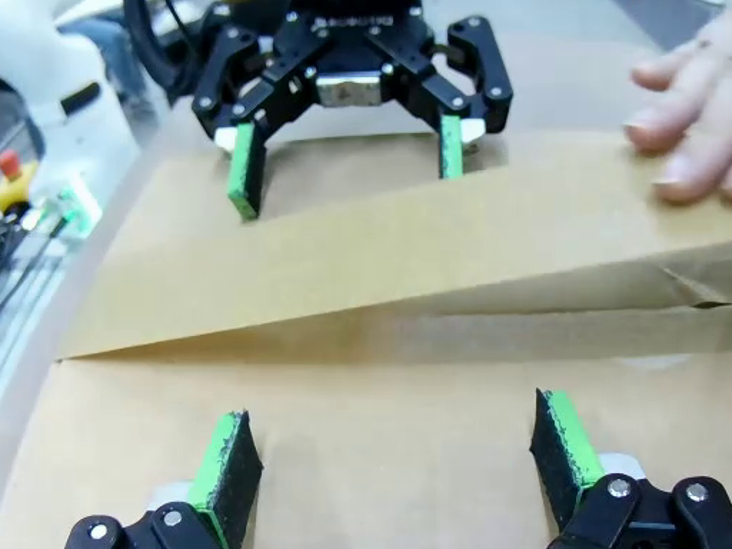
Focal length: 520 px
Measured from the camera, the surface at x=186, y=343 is 19.0 cm away.
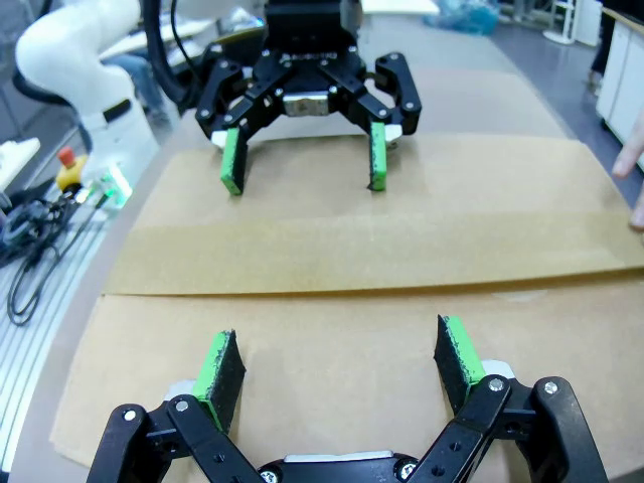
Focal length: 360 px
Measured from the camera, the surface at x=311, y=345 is 15.8 cm away.
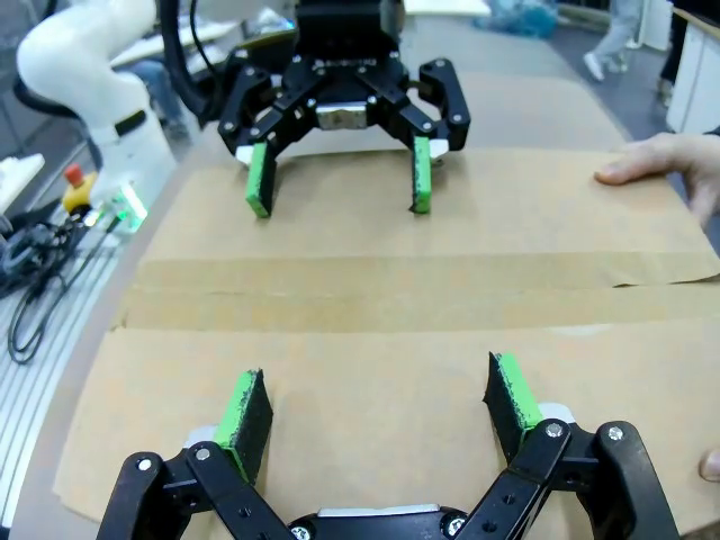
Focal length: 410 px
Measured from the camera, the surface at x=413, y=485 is 12.8 cm away.
